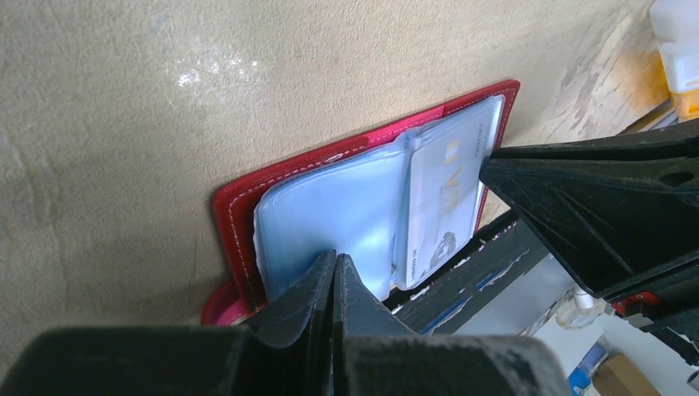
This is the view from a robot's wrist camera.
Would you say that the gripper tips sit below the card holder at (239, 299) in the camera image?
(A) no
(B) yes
A
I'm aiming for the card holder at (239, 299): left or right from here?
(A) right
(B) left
B
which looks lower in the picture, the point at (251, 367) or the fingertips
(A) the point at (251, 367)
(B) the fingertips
A
